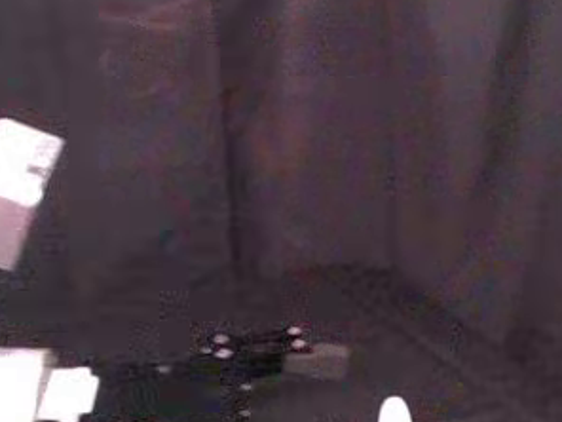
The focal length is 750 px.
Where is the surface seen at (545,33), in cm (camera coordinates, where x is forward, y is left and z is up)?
(76.3, -28.0, 18.8)

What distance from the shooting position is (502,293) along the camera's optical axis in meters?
0.868

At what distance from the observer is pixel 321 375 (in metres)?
0.417

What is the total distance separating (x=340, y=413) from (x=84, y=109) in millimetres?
384

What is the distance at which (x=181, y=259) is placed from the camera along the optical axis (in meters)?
0.814

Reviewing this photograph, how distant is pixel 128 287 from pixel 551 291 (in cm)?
48.0

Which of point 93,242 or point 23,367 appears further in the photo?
point 93,242

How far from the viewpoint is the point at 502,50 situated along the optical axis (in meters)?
0.772

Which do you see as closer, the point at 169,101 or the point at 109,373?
the point at 109,373

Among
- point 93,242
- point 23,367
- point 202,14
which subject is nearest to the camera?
point 23,367

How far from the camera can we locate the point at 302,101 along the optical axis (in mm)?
783

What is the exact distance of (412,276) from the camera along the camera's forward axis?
2.826 ft

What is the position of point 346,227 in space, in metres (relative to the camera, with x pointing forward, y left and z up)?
(0.841, -0.075, -0.017)

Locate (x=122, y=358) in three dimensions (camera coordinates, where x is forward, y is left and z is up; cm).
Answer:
(68.2, 13.9, -12.9)

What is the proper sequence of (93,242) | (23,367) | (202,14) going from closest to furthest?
(23,367) → (202,14) → (93,242)

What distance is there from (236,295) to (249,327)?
0.077m

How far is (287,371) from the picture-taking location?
16.34 inches

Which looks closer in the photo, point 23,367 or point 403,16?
point 23,367

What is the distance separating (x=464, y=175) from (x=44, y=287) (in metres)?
0.462

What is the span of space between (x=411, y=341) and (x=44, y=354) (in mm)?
398

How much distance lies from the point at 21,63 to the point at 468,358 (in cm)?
49.5

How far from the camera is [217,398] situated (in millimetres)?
372

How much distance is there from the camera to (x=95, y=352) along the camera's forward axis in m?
0.697
